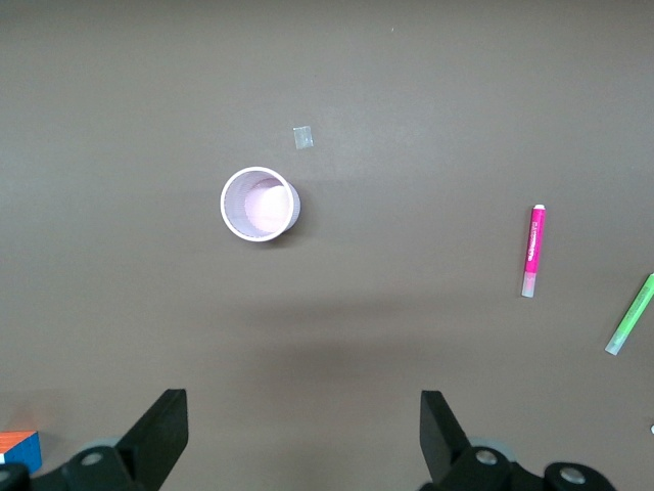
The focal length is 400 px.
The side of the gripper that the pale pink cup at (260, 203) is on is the left.
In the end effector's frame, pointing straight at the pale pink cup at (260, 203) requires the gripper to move up.
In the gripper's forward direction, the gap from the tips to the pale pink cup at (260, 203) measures 408 mm.
